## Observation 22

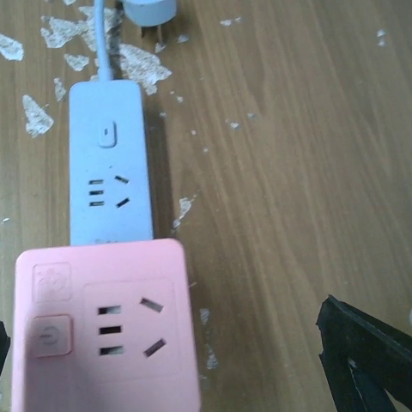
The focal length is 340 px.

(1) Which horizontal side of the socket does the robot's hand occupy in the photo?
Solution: right
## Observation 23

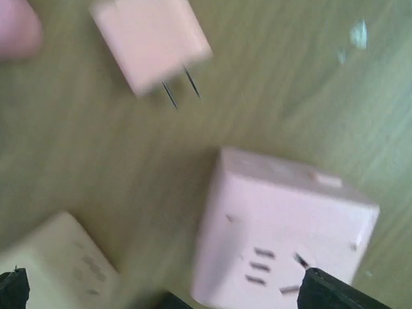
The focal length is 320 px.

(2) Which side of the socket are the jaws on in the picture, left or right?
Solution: left
